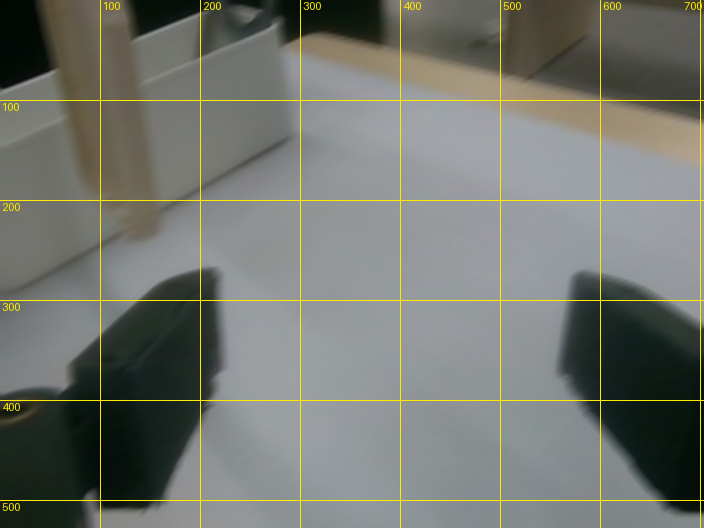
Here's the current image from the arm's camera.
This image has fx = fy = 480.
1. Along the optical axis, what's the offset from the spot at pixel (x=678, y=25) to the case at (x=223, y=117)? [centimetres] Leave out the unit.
-165.9
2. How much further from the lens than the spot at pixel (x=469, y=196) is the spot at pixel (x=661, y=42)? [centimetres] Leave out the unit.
160.2
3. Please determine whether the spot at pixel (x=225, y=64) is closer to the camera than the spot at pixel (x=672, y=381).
No.
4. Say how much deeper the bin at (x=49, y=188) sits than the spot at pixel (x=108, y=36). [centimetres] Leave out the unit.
16.1
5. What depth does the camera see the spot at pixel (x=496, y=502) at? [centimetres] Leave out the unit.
19.5
